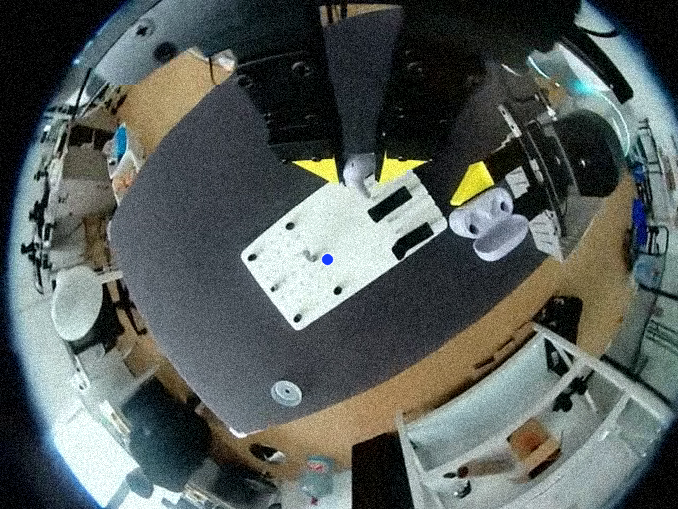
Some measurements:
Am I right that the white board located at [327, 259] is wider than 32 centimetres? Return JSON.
{"result": false}

